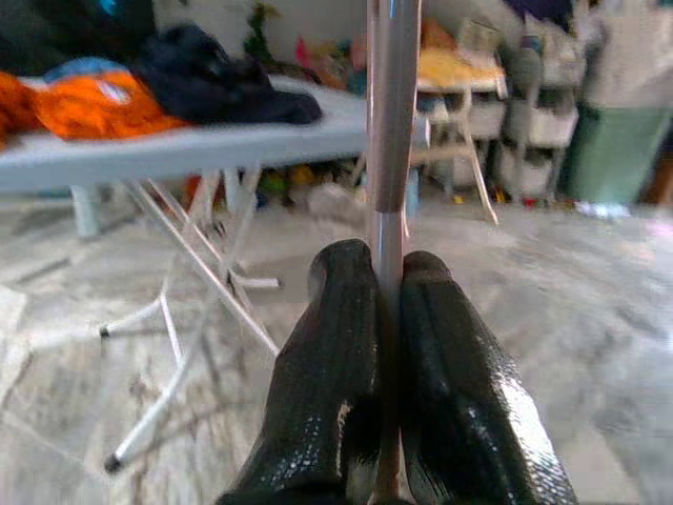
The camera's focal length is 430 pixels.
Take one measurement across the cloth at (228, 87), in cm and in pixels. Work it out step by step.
Actual size ≈ 12.0 cm
Endpoints: (208, 122), (245, 60)
Size in pixels = sqrt((245 - 208)^2 + (122 - 60)^2) = 72 px
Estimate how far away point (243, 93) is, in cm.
67.4
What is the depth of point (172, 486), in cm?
91.2
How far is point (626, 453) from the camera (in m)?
0.994
